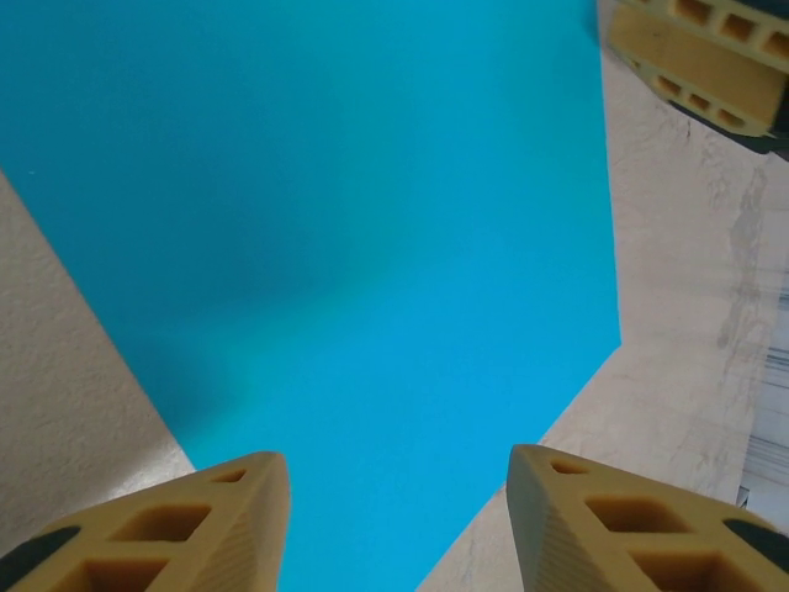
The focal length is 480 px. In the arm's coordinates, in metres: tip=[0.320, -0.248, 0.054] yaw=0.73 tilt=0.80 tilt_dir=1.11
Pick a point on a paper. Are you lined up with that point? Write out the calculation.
Paper: at (345, 247)
Going straight down, the gripper lands at: (291, 409)
Error right in the picture: about 0.017 m
Error up in the picture: about 0.040 m
Picture right, in the arm's axes = (cos(yaw), sin(yaw)) = (cos(0.73), sin(0.73)) = (0.745, 0.667)
Picture up, in the arm's axes = (-sin(yaw), cos(yaw)) = (-0.667, 0.745)
Move = error right * picture right + error up * picture up = 0.017 * (0.745, 0.667) + 0.040 * (-0.667, 0.745) = (-0.014, 0.041) m
New position = tip + move = (0.320, -0.248) + (-0.014, 0.041) = (0.306, -0.207) m
Distance to move = sqrt((-0.014)^2 + 0.041^2) = 0.043 m
Lined up (within 0.02 m)? 0.043 >= 0.02, so no
